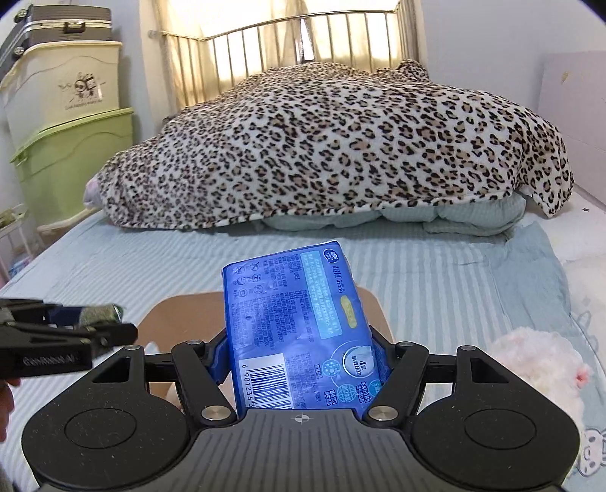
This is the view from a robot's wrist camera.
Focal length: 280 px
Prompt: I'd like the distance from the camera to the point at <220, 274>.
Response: about 58.1 centimeters

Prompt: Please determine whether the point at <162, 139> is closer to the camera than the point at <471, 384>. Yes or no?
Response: no

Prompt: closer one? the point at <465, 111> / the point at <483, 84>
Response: the point at <465, 111>

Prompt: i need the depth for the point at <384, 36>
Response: about 128.1 centimeters

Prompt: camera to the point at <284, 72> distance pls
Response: about 125.0 centimeters

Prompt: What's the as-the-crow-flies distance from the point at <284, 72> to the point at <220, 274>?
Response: about 124.7 centimeters

